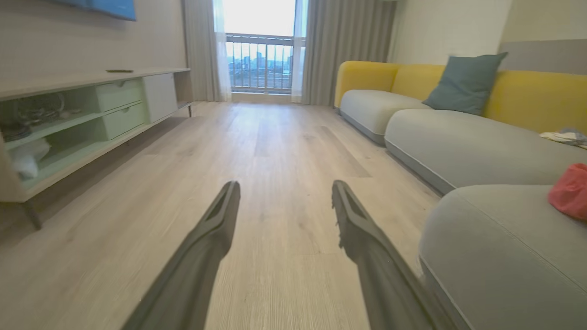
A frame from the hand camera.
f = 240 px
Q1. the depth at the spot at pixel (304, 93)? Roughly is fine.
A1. 357 cm.

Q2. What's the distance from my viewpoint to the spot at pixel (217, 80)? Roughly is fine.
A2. 334 cm.

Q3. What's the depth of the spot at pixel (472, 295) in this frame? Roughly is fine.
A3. 49 cm.

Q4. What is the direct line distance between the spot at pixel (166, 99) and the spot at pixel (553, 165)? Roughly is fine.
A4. 221 cm.

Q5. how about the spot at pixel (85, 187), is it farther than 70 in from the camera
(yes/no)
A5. No.

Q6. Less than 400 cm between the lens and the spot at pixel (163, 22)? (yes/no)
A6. Yes.

